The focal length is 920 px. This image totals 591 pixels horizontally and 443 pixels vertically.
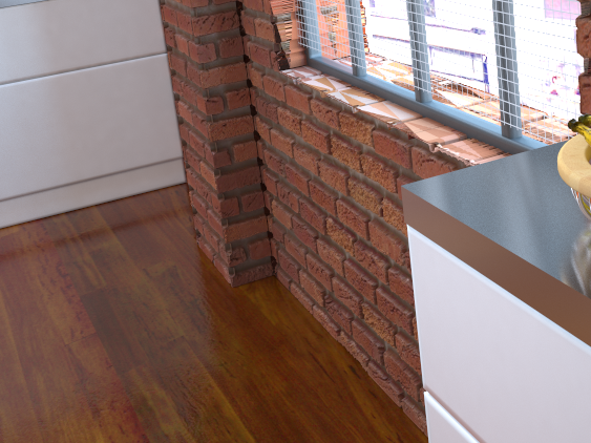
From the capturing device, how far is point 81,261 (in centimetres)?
318

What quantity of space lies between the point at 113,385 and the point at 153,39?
5.06 feet

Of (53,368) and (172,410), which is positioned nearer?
(172,410)

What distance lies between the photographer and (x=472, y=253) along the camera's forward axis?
93 cm

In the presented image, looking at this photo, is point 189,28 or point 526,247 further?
point 189,28

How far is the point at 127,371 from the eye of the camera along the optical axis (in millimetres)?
2494

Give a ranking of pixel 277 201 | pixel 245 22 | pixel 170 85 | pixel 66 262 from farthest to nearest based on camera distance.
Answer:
pixel 170 85
pixel 66 262
pixel 277 201
pixel 245 22

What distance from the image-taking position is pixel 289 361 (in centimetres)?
243

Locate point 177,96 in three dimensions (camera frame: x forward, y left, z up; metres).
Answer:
(2.98, 0.38, 0.40)

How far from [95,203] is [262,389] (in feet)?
5.18

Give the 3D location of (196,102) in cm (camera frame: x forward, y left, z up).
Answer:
(274, 29, 35)

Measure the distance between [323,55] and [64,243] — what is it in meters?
1.38

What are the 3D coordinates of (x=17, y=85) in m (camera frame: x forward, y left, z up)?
(3.39, 1.02, 0.50)

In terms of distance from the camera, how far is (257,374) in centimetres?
240

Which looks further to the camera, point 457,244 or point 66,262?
point 66,262

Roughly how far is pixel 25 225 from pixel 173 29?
3.71 ft

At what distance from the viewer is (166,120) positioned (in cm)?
364

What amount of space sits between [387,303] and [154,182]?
5.99ft

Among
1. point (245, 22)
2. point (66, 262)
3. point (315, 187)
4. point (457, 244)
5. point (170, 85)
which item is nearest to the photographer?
point (457, 244)

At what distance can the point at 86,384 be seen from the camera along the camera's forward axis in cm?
246

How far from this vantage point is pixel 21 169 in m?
3.49

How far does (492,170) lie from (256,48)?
1555 millimetres

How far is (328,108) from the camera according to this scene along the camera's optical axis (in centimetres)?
213
